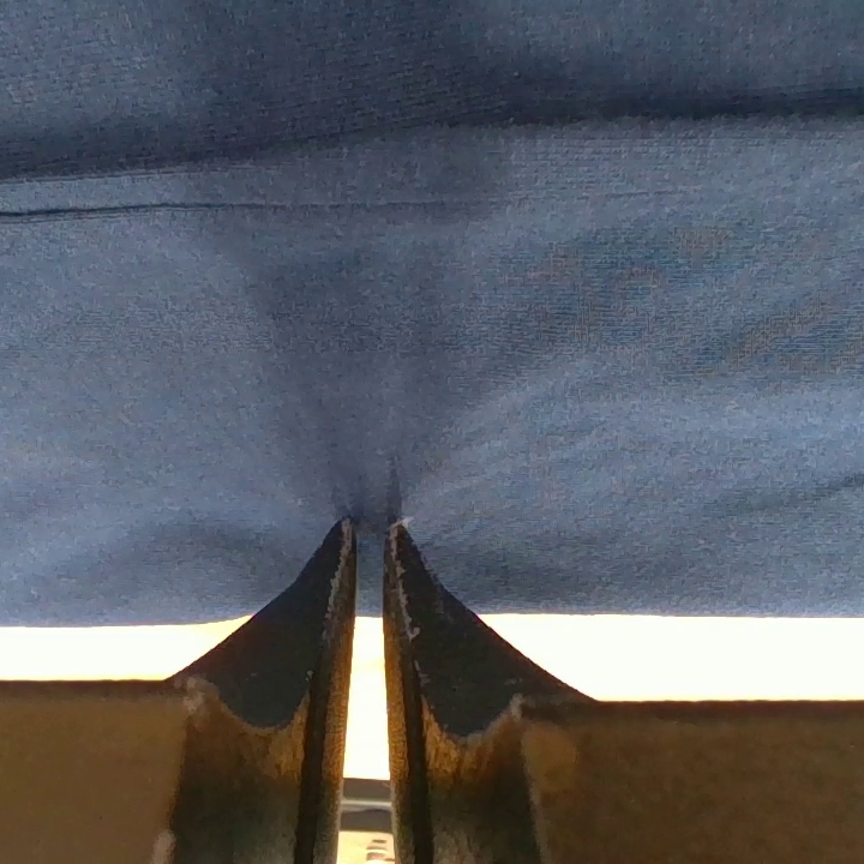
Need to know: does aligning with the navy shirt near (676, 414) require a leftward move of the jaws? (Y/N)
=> N
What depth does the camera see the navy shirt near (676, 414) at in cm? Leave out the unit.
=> 11.6
